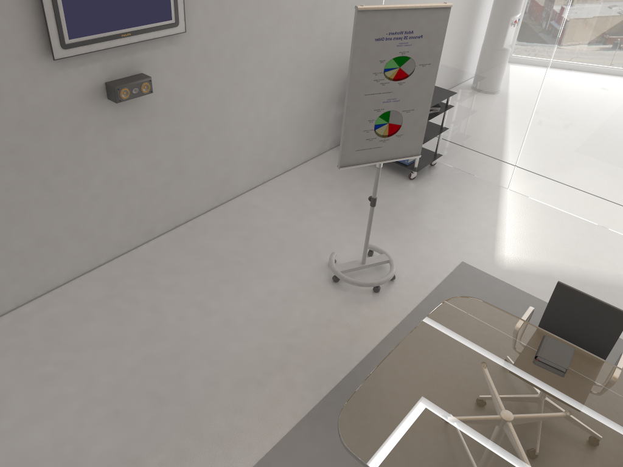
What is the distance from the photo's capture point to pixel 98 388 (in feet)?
11.0

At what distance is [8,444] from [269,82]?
346 centimetres

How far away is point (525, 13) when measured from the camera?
16.1ft

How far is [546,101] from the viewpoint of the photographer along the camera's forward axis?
16.8 feet

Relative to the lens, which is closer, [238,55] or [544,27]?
[238,55]

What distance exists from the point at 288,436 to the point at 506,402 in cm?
127

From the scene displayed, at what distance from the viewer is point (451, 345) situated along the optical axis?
286 cm

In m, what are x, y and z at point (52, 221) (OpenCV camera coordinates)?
(-1.81, -0.09, 3.77)

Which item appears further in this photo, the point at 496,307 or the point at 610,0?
the point at 610,0

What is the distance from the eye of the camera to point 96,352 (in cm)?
357

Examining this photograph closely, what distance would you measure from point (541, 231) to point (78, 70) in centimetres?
418

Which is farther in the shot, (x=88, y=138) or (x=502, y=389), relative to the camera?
(x=88, y=138)

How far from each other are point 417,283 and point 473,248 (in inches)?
31.2

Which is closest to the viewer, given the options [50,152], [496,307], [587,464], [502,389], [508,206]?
[587,464]

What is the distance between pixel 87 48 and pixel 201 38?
981 mm

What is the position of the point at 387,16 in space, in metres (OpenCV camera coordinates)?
(0.45, -1.29, 3.20)

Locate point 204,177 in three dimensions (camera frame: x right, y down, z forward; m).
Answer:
(-0.95, -0.49, 4.79)

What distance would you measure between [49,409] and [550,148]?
15.8 feet

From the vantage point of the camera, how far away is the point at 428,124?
5.87 metres

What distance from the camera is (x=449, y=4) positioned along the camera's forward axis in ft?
10.9

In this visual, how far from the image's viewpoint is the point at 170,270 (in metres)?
4.29

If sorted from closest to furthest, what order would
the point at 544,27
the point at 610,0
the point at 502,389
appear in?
1. the point at 502,389
2. the point at 610,0
3. the point at 544,27

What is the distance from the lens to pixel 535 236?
5.05m
